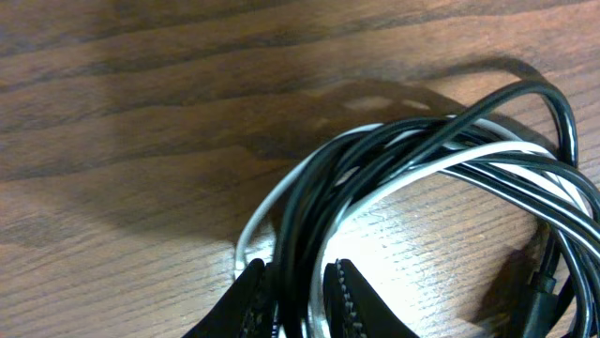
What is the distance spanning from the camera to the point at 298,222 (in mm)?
94

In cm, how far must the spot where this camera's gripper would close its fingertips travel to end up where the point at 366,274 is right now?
3.6

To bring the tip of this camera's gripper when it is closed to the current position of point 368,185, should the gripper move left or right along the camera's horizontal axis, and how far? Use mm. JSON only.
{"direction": "right", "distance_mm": 22}

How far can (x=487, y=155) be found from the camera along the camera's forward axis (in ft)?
0.332

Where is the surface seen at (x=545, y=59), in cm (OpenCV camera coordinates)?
(8.4, -3.8, 10.4)

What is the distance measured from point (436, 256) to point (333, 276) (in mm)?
57

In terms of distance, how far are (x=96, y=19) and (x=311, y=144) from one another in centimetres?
7.2

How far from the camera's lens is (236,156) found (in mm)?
100

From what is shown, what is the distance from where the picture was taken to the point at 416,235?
0.383ft

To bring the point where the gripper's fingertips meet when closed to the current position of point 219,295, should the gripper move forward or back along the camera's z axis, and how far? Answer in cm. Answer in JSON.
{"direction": "forward", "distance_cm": 1.9}

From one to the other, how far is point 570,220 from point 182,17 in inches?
5.65

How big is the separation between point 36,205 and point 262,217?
73 millimetres

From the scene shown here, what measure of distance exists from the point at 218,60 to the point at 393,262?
9.6 cm

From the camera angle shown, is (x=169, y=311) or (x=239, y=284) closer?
(x=239, y=284)

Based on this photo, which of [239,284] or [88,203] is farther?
[88,203]

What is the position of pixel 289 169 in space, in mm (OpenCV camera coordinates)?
(-4, 0, 104)

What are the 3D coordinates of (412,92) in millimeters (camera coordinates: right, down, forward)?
(37, -26, 102)

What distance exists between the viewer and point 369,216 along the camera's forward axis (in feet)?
0.367

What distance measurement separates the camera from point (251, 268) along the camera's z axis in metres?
0.084

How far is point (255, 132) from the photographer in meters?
0.099

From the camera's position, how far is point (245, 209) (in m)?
0.106

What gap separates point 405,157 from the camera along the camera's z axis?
95 millimetres

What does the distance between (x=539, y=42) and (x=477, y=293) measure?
0.325 ft

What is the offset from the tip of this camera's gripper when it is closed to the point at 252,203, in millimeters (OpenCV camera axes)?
(-16, -22, 10)
